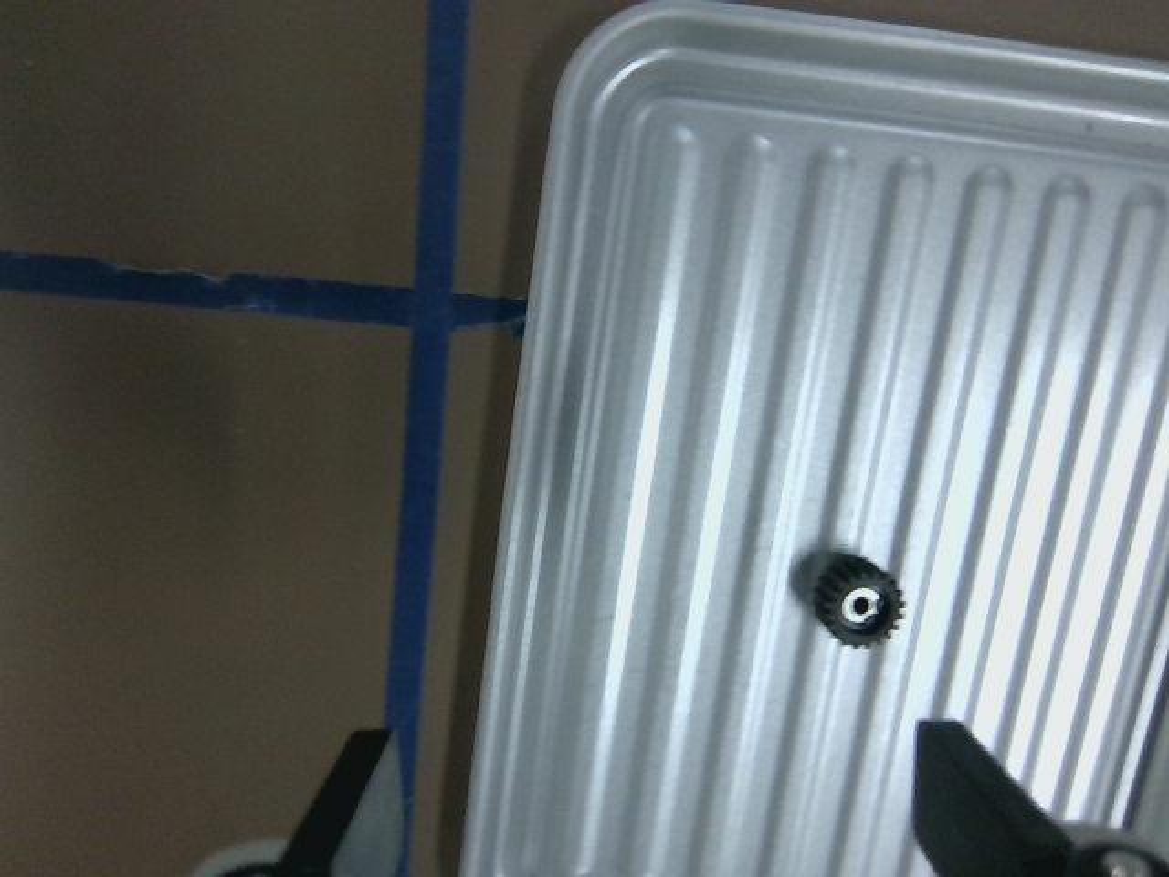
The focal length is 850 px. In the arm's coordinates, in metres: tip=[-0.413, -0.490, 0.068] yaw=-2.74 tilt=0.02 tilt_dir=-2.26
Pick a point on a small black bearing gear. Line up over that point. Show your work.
Small black bearing gear: pixel (859, 594)
Going straight down, the gripper lands at: (628, 624)
Error right in the picture ≈ 0.059 m
Error up in the picture ≈ 0.010 m
Picture right, in the arm's axes = (cos(yaw), sin(yaw)) = (cos(-2.74), sin(-2.74)) = (-0.920, -0.391)
Picture up, in the arm's axes = (-sin(yaw), cos(yaw)) = (0.391, -0.920)
Move = error right · picture right + error up · picture up = 0.059 · (-0.920, -0.391) + 0.010 · (0.391, -0.920) = (-0.050, -0.032) m
Goal = tip + move = (-0.413, -0.490) + (-0.050, -0.032) = (-0.463, -0.522) m
Distance to move = √((-0.050)² + (-0.032)²) = 0.059 m
Lined up before moving (within 0.02 m)? 0.059 ≥ 0.02, so no
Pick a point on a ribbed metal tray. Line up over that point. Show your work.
Ribbed metal tray: pixel (850, 287)
Going straight down, the gripper lands at: (628, 624)
Error right in the picture ≈ 0.058 m
Error up in the picture ≈ 0.088 m
Picture right, in the arm's axes = (cos(yaw), sin(yaw)) = (cos(-2.74), sin(-2.74)) = (-0.920, -0.391)
Picture up, in the arm's axes = (-sin(yaw), cos(yaw)) = (0.391, -0.920)
Move = error right · picture right + error up · picture up = 0.058 · (-0.920, -0.391) + 0.088 · (0.391, -0.920) = (-0.019, -0.104) m
Goal = tip + move = (-0.413, -0.490) + (-0.019, -0.104) = (-0.432, -0.594) m
Distance to move = √((-0.019)² + (-0.104)²) = 0.106 m
Lined up before moving (within 0.02 m)? 0.106 ≥ 0.02, so no
